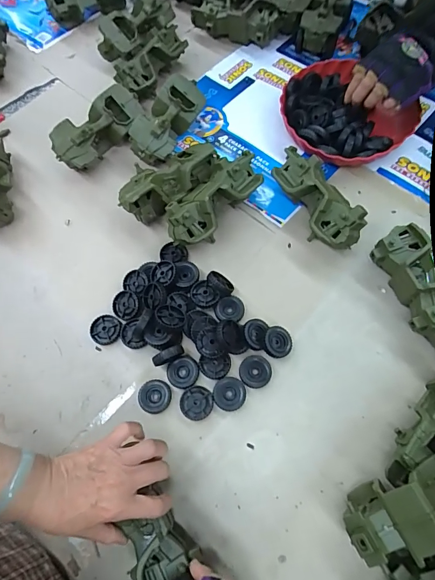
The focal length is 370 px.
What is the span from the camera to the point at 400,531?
1.226 feet

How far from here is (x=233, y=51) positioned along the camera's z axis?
32.52 inches

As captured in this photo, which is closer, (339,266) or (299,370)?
(299,370)

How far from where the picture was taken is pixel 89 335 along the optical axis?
54.2 cm

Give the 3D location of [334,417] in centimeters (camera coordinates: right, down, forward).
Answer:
(15.6, 17.1, 48.8)

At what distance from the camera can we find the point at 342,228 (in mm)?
537

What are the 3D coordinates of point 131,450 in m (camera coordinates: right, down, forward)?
(-0.089, 0.166, 0.379)

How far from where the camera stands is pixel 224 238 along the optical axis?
609 mm

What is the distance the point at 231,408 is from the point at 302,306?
0.187 meters

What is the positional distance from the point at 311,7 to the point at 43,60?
61.2 centimetres

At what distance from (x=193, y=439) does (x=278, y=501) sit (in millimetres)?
129

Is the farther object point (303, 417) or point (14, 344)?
point (14, 344)

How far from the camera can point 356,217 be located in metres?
0.534

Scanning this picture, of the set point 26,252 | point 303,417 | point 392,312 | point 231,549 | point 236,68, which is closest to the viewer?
point 231,549

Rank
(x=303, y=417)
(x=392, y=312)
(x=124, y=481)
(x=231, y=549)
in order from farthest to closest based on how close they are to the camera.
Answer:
1. (x=392, y=312)
2. (x=303, y=417)
3. (x=231, y=549)
4. (x=124, y=481)

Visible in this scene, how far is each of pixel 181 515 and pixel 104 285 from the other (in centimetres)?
33.3

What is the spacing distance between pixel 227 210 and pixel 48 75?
0.554 metres

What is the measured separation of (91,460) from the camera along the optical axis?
1.228 ft

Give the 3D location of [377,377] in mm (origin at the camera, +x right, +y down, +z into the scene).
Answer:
(223, 123, 511)

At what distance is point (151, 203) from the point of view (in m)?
0.586

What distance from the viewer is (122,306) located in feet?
1.814

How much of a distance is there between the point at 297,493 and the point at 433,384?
220mm

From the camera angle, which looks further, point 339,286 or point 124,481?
point 339,286
